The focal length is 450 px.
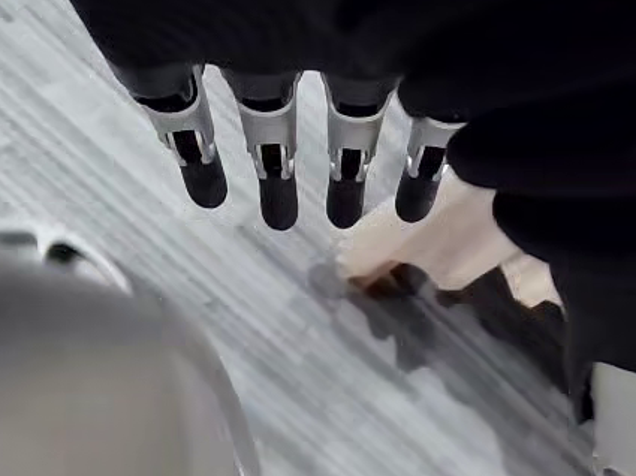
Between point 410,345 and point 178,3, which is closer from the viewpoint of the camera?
point 178,3

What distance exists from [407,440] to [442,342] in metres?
0.163

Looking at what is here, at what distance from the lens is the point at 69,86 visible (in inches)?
26.95

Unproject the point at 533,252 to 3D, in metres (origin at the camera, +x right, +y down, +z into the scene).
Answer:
(0.035, 0.002, 0.070)

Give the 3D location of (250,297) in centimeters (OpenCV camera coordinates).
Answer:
(-9.4, 8.4, 62.9)

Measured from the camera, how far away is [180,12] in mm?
72

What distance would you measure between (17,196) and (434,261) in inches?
20.88

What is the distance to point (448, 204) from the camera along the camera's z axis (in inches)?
20.84

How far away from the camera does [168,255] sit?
0.620 m

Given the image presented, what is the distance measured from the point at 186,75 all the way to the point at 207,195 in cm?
6.5

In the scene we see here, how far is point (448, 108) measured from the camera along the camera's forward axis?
0.208ft

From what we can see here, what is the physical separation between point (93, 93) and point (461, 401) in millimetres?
693

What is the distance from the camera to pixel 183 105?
14.7 cm

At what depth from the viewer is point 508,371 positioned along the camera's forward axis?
0.684 meters

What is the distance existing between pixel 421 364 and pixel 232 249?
326 millimetres

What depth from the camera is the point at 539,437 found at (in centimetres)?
64.6

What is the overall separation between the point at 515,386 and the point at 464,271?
236mm

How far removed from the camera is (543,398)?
0.679m

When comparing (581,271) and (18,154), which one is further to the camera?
(18,154)

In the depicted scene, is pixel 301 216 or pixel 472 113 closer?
pixel 472 113

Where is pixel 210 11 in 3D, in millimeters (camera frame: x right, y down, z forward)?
(-15, -32, 70)
